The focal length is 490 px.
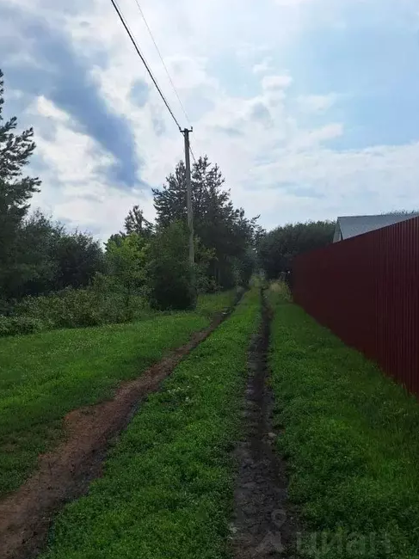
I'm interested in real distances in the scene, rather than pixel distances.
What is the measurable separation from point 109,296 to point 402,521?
17.2 m

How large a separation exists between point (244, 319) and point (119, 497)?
1292cm

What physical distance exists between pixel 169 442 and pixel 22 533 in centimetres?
186

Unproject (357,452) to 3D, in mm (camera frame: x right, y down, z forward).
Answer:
(1328, 1558, 4396)

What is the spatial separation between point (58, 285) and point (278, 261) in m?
23.0

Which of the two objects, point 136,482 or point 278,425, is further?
point 278,425

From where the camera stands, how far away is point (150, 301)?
2174 cm

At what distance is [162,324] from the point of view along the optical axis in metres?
15.0

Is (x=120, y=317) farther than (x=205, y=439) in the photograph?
Yes

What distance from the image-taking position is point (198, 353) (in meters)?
10.3

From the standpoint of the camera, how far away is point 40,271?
23090 millimetres

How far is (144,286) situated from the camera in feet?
72.0

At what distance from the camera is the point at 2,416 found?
6111mm

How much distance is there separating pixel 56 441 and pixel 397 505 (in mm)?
3662

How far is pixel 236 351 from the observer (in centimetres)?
1048

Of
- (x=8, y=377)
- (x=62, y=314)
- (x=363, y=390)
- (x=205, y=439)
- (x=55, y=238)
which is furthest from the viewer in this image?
(x=55, y=238)

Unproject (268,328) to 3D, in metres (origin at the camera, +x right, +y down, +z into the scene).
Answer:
(1.77, 1.51, 14.93)

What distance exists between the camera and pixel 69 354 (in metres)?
10.2

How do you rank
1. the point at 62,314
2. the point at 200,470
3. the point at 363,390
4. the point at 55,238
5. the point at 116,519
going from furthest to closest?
the point at 55,238
the point at 62,314
the point at 363,390
the point at 200,470
the point at 116,519

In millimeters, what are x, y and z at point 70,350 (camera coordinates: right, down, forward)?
(-3069, 1574, 10764)

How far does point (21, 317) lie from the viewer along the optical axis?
51.2ft

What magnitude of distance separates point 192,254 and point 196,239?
2289 mm

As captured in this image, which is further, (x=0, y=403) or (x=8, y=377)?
(x=8, y=377)
